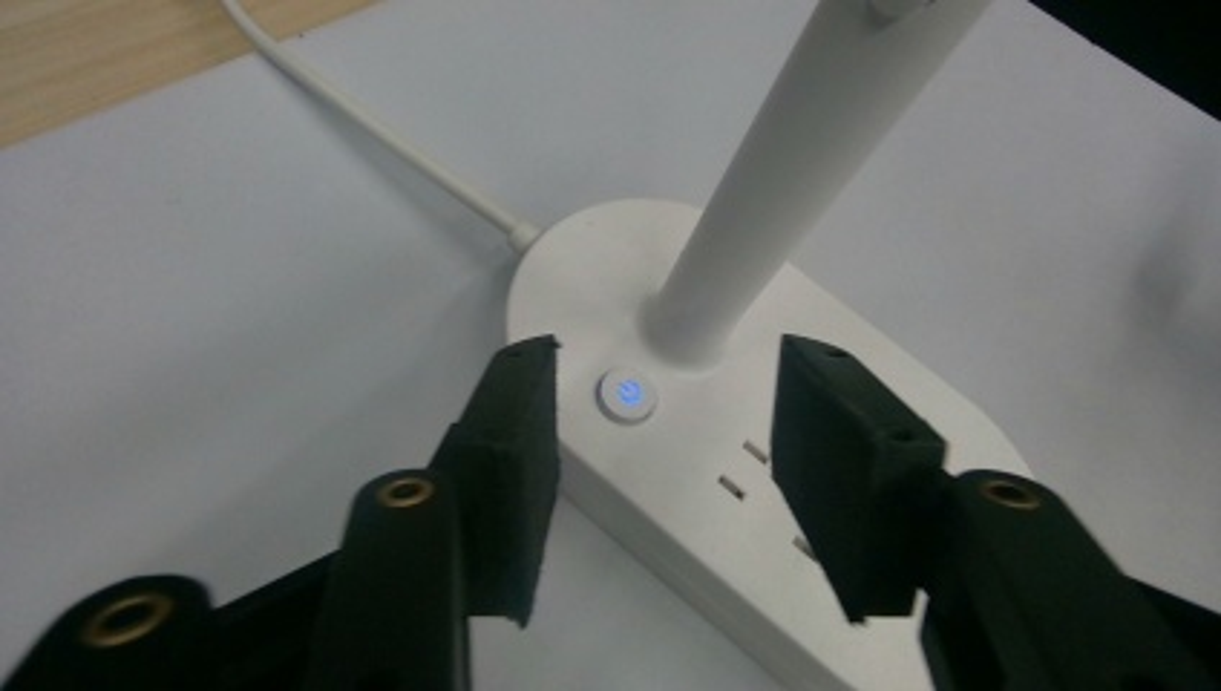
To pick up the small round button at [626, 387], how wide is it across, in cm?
Somewhere near 1.6 centimetres.

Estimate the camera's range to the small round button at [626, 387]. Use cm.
About 16.6 centimetres.

